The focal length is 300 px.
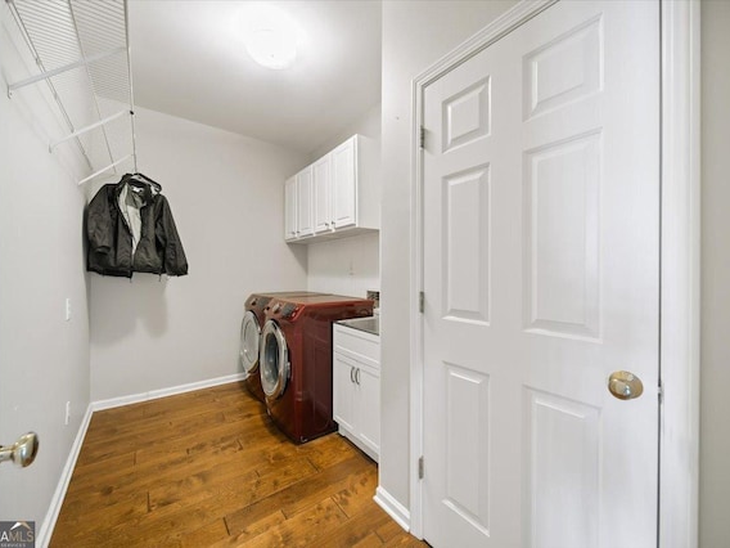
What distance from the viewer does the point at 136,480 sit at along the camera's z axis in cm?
173

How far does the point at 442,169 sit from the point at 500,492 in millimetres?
1216

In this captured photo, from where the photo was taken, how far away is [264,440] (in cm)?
213

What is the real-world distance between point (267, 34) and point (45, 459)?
246 cm

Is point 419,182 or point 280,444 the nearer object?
point 419,182

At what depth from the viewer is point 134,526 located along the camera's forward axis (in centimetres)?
141

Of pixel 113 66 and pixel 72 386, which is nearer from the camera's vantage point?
pixel 113 66

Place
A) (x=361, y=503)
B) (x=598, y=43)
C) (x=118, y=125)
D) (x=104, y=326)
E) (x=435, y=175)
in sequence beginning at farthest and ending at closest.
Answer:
(x=104, y=326), (x=118, y=125), (x=361, y=503), (x=435, y=175), (x=598, y=43)

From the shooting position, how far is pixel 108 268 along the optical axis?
92.8 inches

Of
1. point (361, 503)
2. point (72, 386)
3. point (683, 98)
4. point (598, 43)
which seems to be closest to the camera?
point (683, 98)

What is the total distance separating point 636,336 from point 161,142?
3.63m

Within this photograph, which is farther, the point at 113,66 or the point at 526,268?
the point at 113,66

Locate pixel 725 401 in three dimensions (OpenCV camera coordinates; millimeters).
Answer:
(790, 280, 656)

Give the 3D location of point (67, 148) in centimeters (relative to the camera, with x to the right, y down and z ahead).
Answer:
(-167, -71, 171)

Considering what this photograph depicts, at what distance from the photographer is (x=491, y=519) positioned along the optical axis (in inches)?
42.3

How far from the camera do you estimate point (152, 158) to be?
282cm

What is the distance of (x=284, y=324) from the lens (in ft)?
7.18

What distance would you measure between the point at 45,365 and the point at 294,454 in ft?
4.52

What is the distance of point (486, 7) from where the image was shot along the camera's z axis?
1078 mm

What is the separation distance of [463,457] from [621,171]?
42.9 inches

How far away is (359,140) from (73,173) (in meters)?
1.92

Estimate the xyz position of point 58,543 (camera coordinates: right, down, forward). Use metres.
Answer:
(-1.32, 1.16, 1.31)

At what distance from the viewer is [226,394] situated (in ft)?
9.68
